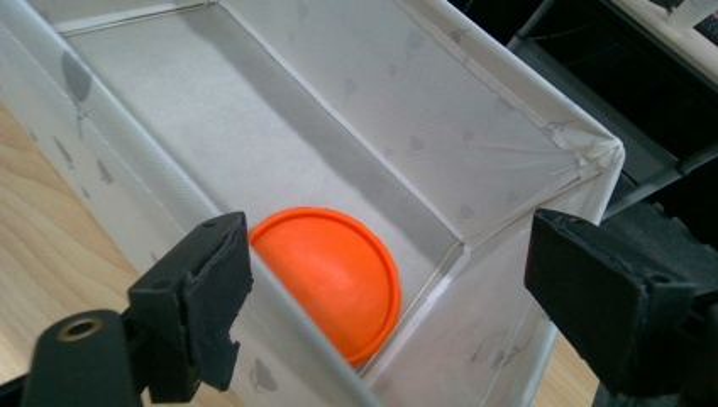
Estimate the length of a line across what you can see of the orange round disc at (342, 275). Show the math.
True span ≈ 13.8 cm
Edge pixels: (288, 210), (389, 331)
Span in the image = √((389 - 288)² + (331 - 210)²) = 158 px
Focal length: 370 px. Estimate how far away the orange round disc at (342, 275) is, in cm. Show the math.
Depth = focal length × true span / span in the image = 370 × 13.8 / 158 = 32.3 cm
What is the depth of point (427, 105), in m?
0.37
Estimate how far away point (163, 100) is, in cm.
37.5
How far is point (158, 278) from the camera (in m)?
0.07
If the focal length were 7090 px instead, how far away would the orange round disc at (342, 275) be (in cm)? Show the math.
Depth = focal length × true span / span in the image = 7090 × 13.8 / 158 = 619.3 cm
